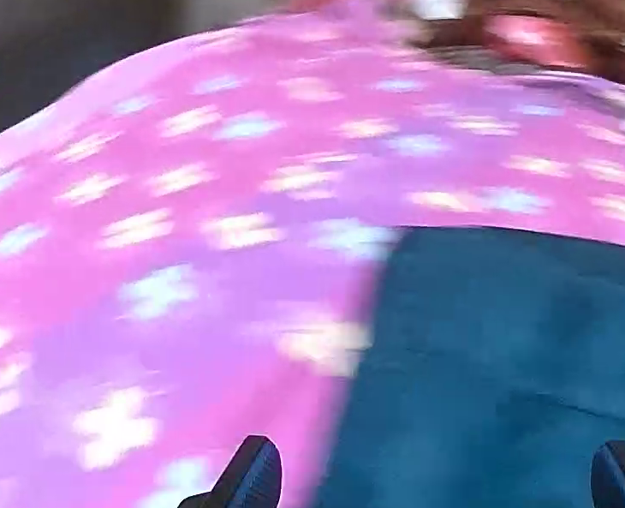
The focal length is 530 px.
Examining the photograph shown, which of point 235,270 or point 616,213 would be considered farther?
point 616,213

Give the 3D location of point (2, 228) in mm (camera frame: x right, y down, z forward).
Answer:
(-246, -27, 363)

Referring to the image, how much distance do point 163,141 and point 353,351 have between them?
28.9cm

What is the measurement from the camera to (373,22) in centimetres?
72.7

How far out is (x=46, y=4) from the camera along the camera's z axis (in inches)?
36.94

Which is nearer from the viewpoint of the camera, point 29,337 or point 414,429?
point 414,429

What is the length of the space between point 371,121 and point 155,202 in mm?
217

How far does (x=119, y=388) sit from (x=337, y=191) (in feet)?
0.683

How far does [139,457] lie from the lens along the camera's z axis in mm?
212

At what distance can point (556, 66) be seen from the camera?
654 mm

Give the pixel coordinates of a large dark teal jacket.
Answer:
(613,376)

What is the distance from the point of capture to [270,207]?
14.34 inches

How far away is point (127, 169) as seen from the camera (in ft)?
1.370

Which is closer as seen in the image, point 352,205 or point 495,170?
point 352,205

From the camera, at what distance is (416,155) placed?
0.427 metres

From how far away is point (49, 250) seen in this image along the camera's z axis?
337 millimetres

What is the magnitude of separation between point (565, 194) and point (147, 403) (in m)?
0.336

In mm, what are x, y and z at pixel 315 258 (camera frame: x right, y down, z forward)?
(2, 3, 318)
